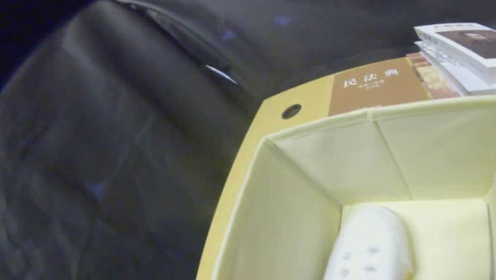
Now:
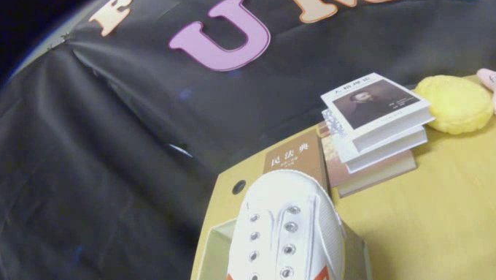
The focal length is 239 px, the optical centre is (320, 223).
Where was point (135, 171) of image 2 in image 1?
[162, 90]
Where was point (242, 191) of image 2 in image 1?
[296, 116]
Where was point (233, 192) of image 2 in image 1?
[284, 116]
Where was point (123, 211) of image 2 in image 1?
[139, 134]
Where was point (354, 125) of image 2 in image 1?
[480, 55]
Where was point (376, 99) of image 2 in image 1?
[495, 42]
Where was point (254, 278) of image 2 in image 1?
moved
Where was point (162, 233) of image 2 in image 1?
[184, 162]
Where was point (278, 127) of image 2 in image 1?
[347, 56]
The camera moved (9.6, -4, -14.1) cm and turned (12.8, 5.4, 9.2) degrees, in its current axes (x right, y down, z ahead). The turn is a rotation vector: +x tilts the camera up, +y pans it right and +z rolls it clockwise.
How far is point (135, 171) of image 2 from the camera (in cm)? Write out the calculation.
Same point in image 1: (162, 90)
Lens distortion: too large to triangulate
Depth ≈ 64.5 cm
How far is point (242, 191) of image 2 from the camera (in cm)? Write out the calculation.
Same point in image 1: (296, 116)
Lens distortion: too large to triangulate
Depth ≈ 67.3 cm
